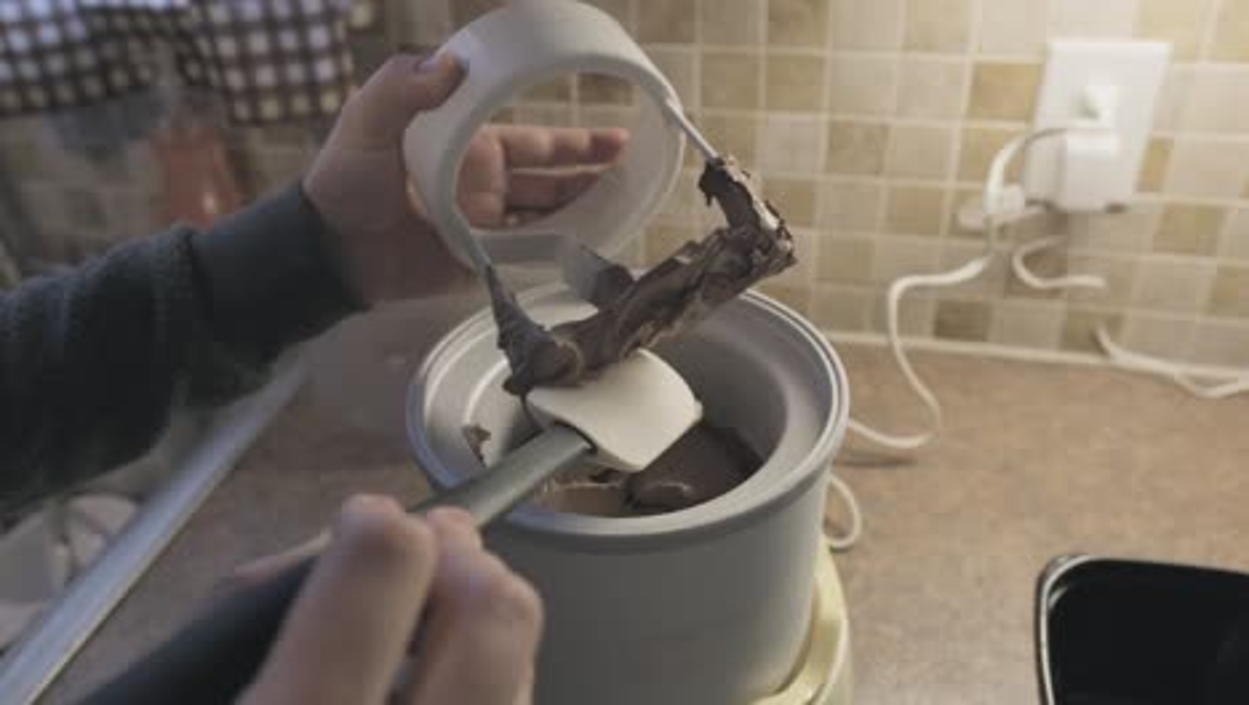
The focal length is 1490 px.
<question>narrower than 4.7cm, the electrical outlet? Yes or no?</question>
<answer>No.</answer>
<question>Looking at this picture, how long is the electrical outlet? (Unit: centimeters) Reply in plain English.</question>
<answer>Along its longest axis, the electrical outlet measures 11.2cm.</answer>
<question>How far back from the lens is the electrical outlet? (Unit: centimeters) Reply in plain English.</question>
<answer>Measured from the camera, the electrical outlet is 93.0cm away.</answer>
